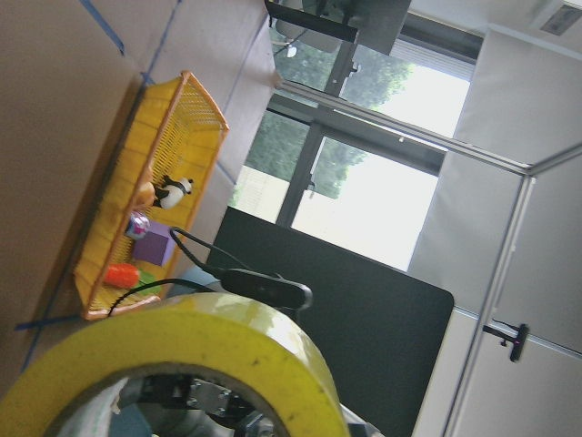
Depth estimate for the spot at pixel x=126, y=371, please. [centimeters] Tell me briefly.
Somewhere near 12.9cm.
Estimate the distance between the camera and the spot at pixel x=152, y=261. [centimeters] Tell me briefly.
I'd say 79.4cm.
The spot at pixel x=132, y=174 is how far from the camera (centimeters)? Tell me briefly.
I'd say 63.2cm.
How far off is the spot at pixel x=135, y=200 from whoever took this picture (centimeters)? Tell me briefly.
I'd estimate 65.4cm.
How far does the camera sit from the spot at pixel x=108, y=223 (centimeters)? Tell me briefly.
Around 63.0cm.
